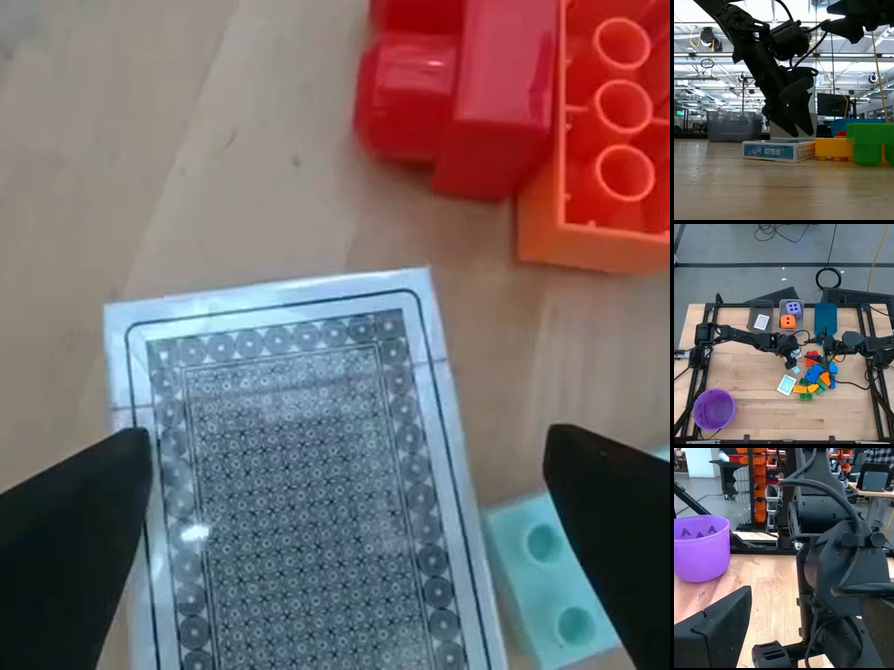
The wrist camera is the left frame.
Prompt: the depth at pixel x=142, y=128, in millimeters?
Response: 135 millimeters

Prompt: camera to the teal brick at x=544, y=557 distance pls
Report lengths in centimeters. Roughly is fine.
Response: 11 centimeters

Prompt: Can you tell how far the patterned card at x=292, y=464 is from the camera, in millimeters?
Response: 107 millimeters

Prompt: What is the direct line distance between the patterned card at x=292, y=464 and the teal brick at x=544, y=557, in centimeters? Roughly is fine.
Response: 5 centimeters

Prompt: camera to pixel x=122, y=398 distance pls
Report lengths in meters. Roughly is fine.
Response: 0.11 meters

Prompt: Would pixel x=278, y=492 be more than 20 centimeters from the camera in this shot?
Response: no

